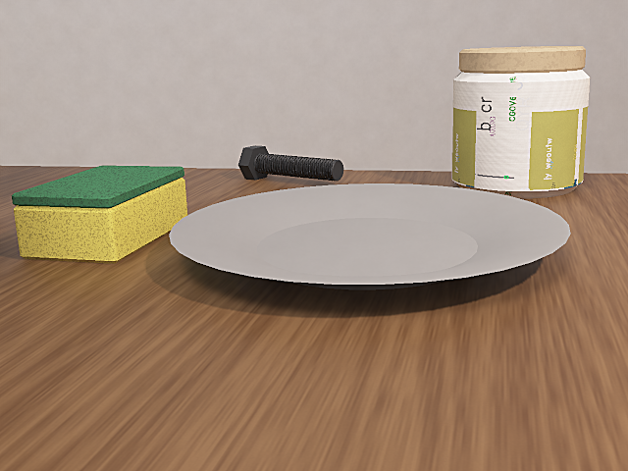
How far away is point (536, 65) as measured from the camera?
0.448 m

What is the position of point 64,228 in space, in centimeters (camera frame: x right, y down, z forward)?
(-12.5, -0.4, 36.0)

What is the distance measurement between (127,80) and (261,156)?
256.2 centimetres

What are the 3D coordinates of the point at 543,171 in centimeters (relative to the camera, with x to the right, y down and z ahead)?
(14.7, -4.1, 46.2)

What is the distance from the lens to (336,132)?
307.5 centimetres

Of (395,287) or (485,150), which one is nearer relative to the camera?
(395,287)

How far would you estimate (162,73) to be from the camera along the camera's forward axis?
2.954 metres

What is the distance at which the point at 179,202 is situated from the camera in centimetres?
42.4

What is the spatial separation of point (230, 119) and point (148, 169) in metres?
2.650

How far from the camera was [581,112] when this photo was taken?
46.6cm

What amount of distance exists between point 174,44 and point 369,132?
88.7 centimetres

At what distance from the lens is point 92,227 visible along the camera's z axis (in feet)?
1.167

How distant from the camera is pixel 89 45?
2.903 metres

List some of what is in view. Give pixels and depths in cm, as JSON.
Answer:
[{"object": "plate", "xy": [369, 235], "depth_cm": 38.3}, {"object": "sponge", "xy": [99, 213], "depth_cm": 35.3}]

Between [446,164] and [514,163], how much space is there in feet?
8.980

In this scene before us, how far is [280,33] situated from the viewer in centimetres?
295.1

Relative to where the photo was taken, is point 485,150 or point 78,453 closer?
point 78,453

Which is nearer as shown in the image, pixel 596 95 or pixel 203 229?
pixel 203 229
